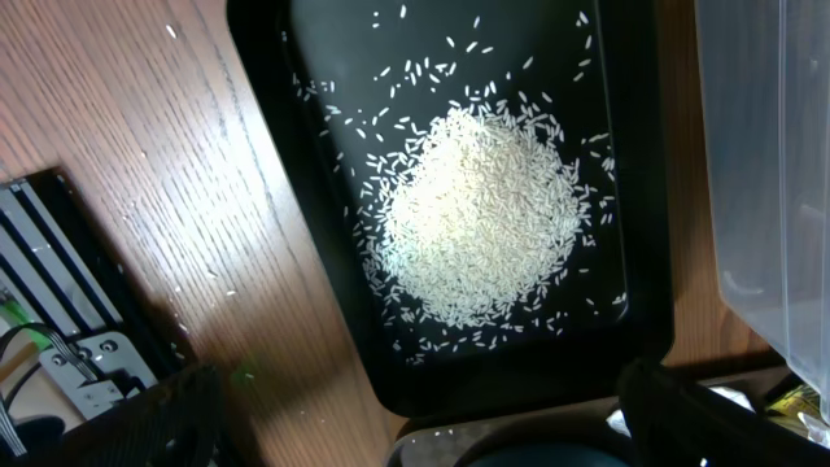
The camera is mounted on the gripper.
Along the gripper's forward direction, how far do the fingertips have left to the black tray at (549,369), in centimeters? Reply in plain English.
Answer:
Along the tool axis, the black tray at (549,369) sits beyond the tool tip by 15.4 centimeters.
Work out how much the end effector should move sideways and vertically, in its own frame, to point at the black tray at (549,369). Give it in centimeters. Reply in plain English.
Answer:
To center the black tray at (549,369) on the tool axis, the gripper moves 9.3 centimeters to the right and 14.4 centimeters down.
